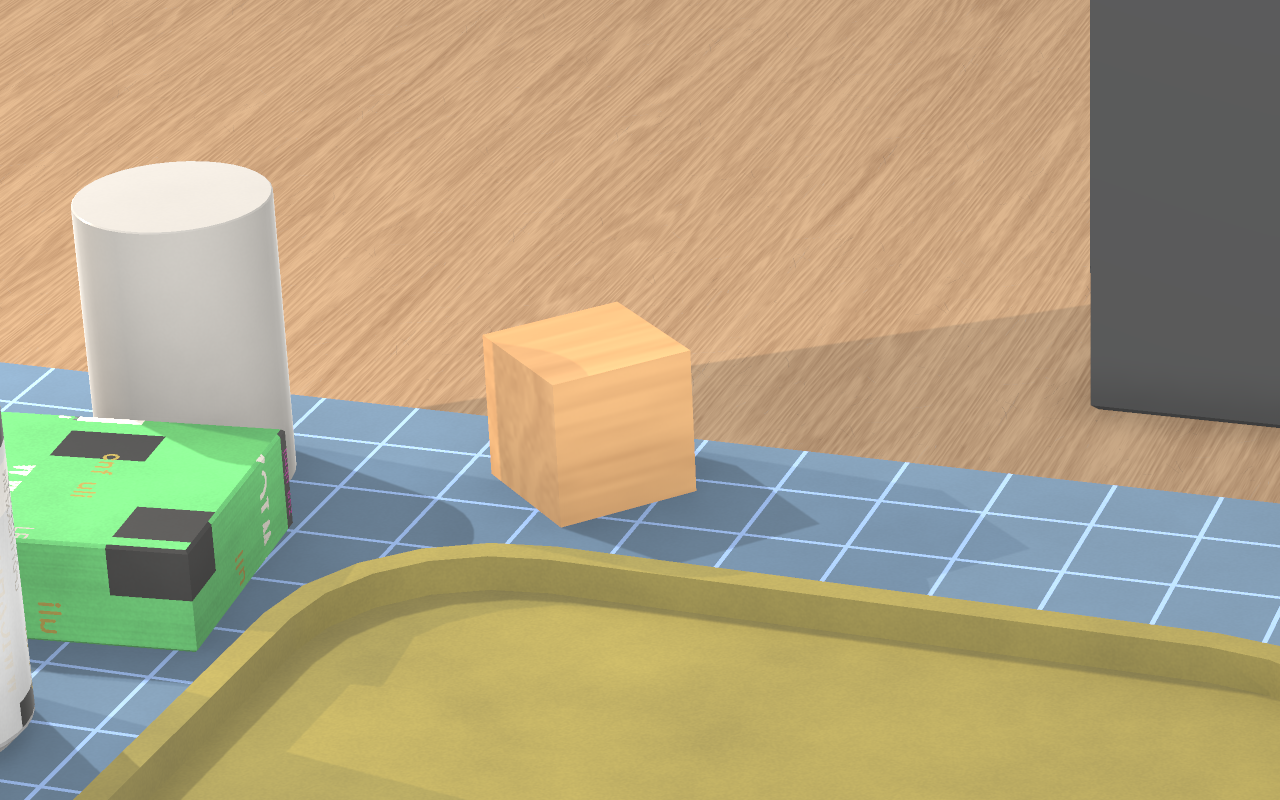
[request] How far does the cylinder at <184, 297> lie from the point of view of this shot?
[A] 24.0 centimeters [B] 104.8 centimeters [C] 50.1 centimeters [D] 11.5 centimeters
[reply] [B] 104.8 centimeters
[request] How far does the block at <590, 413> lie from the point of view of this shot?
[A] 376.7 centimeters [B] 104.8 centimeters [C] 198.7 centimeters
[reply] [B] 104.8 centimeters
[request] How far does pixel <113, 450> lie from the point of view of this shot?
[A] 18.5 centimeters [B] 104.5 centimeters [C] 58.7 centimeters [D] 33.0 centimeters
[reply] [B] 104.5 centimeters
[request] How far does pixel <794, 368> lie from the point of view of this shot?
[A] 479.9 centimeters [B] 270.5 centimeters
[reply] [B] 270.5 centimeters
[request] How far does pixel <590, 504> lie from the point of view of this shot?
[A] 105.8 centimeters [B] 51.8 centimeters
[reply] [A] 105.8 centimeters
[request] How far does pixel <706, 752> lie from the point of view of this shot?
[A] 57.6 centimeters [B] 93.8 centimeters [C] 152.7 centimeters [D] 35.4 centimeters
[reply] [B] 93.8 centimeters
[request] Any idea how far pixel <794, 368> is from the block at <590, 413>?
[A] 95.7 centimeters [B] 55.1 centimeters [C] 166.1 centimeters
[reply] [C] 166.1 centimeters
